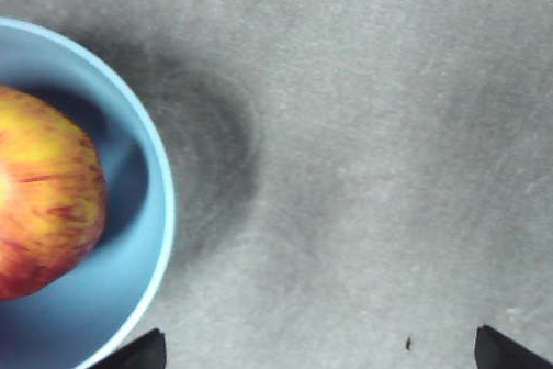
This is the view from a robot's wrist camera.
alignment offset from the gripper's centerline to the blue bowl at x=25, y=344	Left 10.5 cm, then down 3.1 cm.
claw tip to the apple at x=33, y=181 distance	9.7 cm.
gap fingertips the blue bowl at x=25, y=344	11.8 cm.
